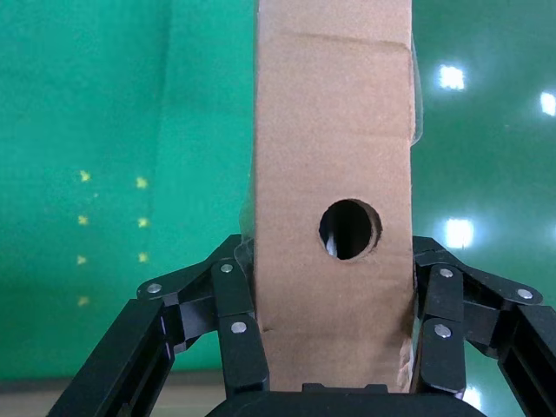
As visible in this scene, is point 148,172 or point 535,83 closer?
point 148,172

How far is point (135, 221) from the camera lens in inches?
21.60

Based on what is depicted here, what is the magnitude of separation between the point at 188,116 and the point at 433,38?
1.687 feet

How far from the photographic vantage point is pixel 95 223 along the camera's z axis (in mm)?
534

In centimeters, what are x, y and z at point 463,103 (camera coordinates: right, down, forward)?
(37.1, -21.0, 73.4)

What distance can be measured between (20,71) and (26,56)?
24 mm

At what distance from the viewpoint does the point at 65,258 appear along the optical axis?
0.515 m

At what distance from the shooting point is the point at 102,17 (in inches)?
23.25

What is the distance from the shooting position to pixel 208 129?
1.981 ft

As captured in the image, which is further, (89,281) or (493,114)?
(493,114)

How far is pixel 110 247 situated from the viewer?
53.4cm

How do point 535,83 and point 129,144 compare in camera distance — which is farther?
point 535,83

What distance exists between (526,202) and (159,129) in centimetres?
70.3

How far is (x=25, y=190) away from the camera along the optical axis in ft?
1.699

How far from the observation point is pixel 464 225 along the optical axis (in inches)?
26.99

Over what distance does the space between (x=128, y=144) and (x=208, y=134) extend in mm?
118

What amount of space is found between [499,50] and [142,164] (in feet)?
2.501

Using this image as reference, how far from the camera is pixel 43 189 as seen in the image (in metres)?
0.524

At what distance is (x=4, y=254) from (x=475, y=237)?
0.740 m

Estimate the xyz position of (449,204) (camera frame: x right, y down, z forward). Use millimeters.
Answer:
(321, -7, 686)

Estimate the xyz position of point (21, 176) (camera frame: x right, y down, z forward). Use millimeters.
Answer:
(-337, -42, 520)
